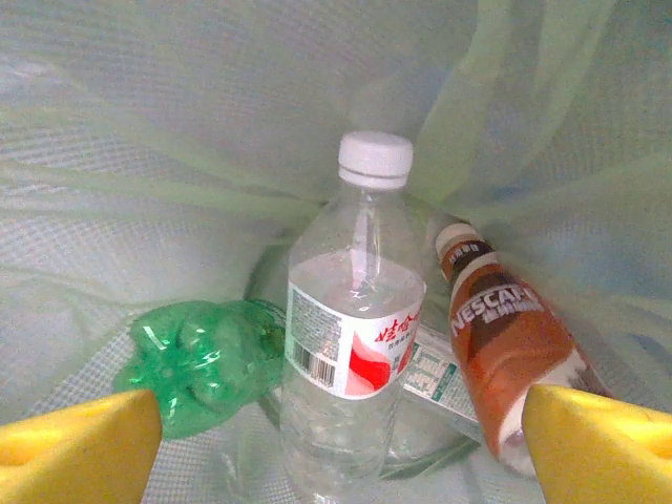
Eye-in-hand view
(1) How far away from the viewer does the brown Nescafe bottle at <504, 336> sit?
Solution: From where the picture was taken, the brown Nescafe bottle at <504, 336> is about 193 millimetres away.
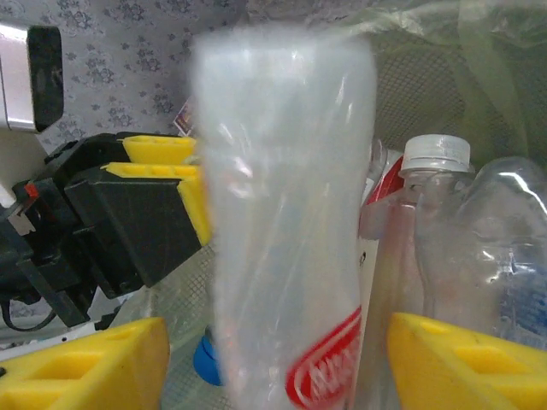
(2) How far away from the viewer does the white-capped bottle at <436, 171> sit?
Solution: From where the picture was taken, the white-capped bottle at <436, 171> is about 153 millimetres away.
